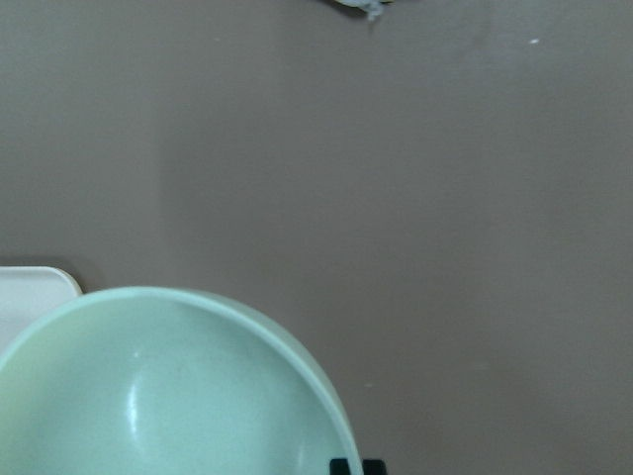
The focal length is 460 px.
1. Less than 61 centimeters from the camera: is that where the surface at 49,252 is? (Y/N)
Y
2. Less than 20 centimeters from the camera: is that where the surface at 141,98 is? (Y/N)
N
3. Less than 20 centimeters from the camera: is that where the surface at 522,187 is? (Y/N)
N
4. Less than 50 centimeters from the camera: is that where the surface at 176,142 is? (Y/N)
Y
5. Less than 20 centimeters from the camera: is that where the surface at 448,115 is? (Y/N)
N
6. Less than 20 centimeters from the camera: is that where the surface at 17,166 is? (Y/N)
N
